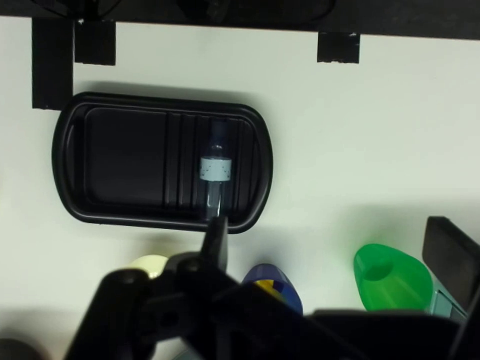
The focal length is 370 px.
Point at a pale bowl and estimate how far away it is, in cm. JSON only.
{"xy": [150, 262], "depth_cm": 45.8}
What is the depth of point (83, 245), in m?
0.479
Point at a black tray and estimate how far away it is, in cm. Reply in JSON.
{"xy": [127, 155], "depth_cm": 45.8}
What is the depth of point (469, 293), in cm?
12.4
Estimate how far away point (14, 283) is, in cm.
48.8
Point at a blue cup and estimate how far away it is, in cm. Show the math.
Position in the image: (266, 272)
Opposite edges: (250, 269), (298, 295)
Size in the image = √((298 − 250)² + (295 − 269)²) = 55 px
Physical size ≈ 7.0 cm
Distance from the camera = focal length × physical size ÷ size in the image = 370 × 7.0 ÷ 55 = 47.1 cm
